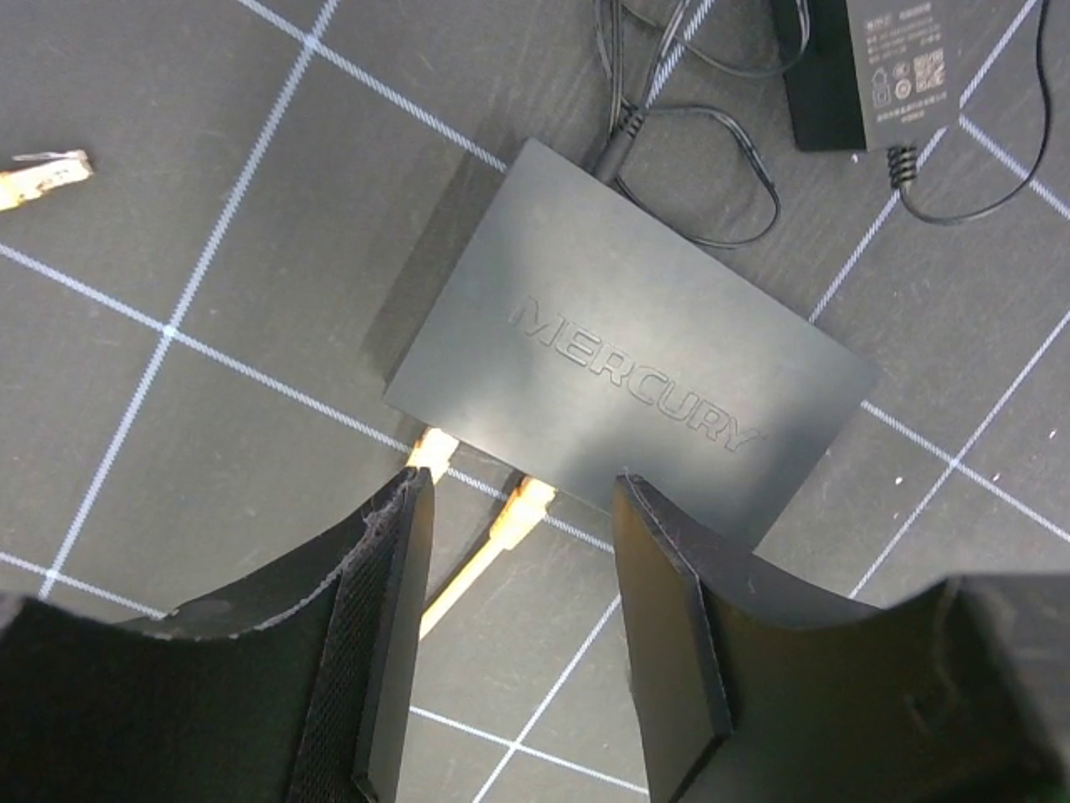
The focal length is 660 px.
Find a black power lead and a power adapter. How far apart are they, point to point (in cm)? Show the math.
Black power lead: at (905, 154), depth: about 20.8 cm
Power adapter: at (871, 87), depth: about 19.8 cm
Difference across the image: about 2.3 cm
Depth difference = 20.8 - 19.8 = 1.0 cm
Straight-line distance = sqrt(difference across the image^2 + depth difference^2) = sqrt(2.3^2 + 1.0^2) = 2.5 cm
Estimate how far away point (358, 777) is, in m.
0.09
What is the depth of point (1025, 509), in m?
0.31
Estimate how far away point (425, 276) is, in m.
0.23
